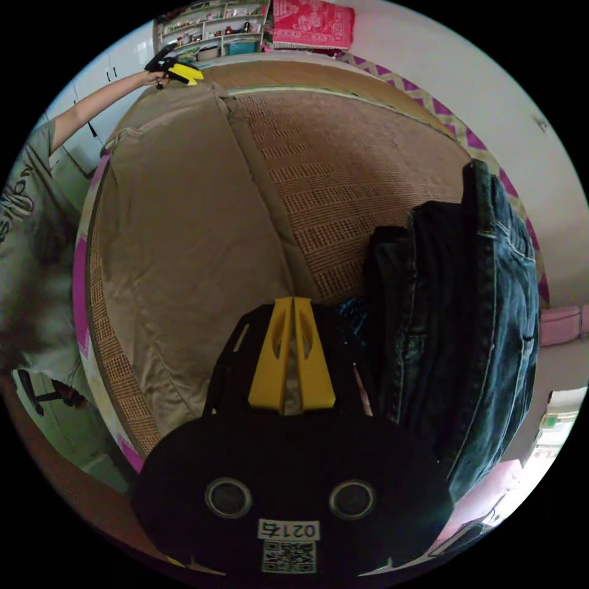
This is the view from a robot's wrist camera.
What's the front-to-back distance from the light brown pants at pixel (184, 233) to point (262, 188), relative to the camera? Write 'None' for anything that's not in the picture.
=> 3.7 centimeters
